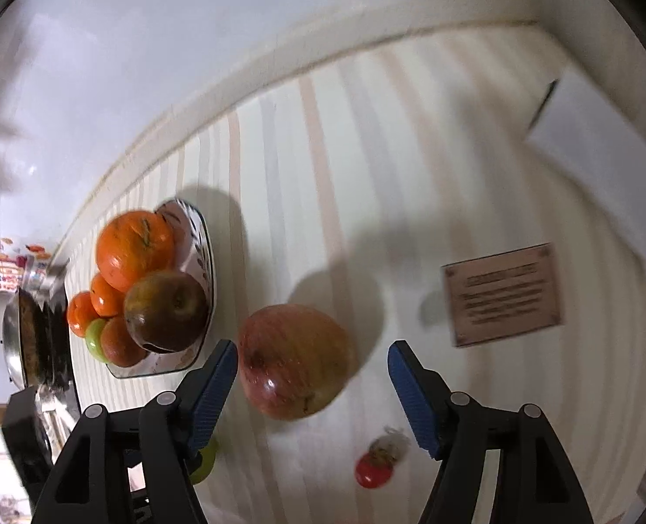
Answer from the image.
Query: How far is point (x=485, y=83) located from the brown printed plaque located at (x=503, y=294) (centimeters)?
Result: 15.5
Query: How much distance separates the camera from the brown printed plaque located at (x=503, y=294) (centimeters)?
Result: 12.8
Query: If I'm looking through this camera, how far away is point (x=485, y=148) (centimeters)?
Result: 14.1
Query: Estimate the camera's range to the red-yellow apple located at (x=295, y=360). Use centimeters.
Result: 11.3
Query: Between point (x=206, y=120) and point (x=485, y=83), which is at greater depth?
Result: point (x=206, y=120)
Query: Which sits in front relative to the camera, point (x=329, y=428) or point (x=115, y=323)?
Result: point (x=329, y=428)
